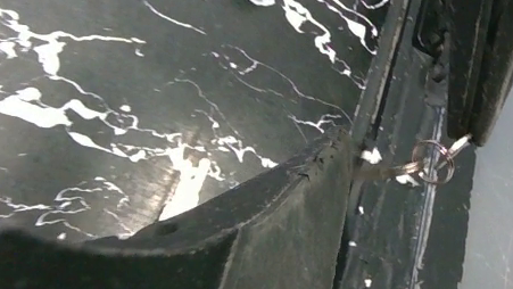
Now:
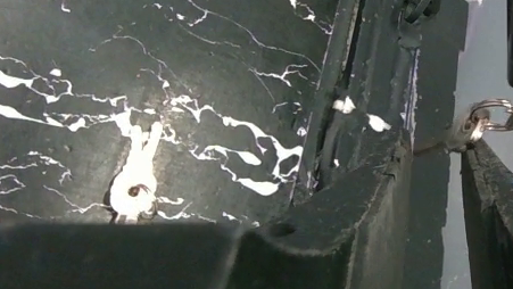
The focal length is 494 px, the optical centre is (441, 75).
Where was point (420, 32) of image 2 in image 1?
[445, 92]
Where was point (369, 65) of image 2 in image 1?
[396, 119]
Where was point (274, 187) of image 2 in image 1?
hidden
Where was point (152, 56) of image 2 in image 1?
[207, 99]
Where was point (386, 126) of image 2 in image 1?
[409, 179]
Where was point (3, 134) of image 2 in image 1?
[77, 160]
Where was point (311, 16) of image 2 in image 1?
[347, 71]
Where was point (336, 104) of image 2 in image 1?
[364, 154]
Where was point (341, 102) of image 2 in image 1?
[369, 153]
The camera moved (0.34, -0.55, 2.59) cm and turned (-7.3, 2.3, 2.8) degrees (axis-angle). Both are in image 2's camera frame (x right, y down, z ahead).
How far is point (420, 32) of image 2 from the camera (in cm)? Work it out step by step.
In image 1: (445, 92)
Lens distortion: small
Corrected for the turn = (445, 92) rotated by (7.3, -2.3, -2.8) degrees = (424, 29)
Disparity in x = 424 - 420 = 4 px, too small to triangulate
Depth ≈ 46.6 cm
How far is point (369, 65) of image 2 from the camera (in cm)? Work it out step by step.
In image 1: (396, 119)
Lens distortion: small
Corrected for the turn = (396, 119) rotated by (7.3, -2.3, -2.8) degrees = (377, 59)
Disparity in x = 377 - 369 = 8 px, too small to triangulate
Depth ≈ 40.9 cm
